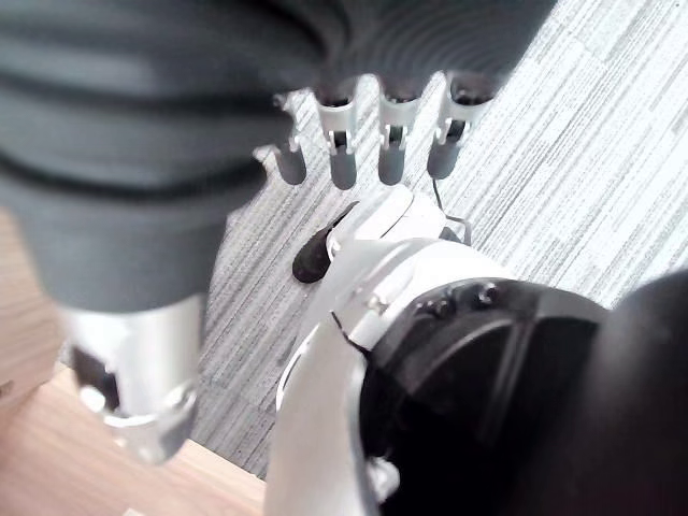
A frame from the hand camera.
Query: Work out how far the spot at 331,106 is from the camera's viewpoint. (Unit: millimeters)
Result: Around 138 mm.
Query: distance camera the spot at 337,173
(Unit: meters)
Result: Around 0.181 m.
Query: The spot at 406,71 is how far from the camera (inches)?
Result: Around 3.1 in.
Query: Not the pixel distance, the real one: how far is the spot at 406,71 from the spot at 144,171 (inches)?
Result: Around 2.5 in.
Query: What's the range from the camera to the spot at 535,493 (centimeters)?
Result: Around 6.6 cm.
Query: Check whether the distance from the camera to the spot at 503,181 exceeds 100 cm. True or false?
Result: False.
